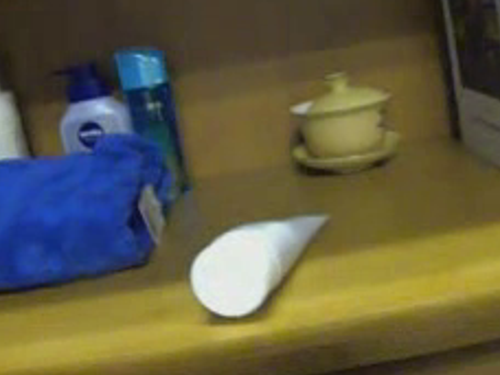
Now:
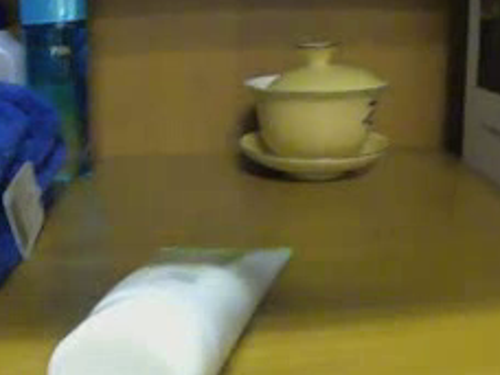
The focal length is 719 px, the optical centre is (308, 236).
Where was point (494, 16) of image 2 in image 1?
[460, 34]
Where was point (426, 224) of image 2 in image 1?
[430, 189]
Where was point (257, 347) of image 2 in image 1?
[309, 265]
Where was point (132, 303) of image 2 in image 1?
[222, 248]
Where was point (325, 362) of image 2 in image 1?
[355, 268]
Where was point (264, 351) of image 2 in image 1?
[314, 267]
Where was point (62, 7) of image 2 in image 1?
[150, 74]
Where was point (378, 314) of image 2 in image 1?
[383, 243]
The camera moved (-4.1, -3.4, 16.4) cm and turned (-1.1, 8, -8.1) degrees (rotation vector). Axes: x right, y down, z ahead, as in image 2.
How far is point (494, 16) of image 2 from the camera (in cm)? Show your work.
Match in image 1: (460, 34)
Lens distortion: too large to triangulate
Depth by eye ≈ 41.7 cm
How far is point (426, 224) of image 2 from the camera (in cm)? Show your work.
Match in image 1: (430, 189)
Lens distortion: too large to triangulate
Depth by eye ≈ 35.8 cm
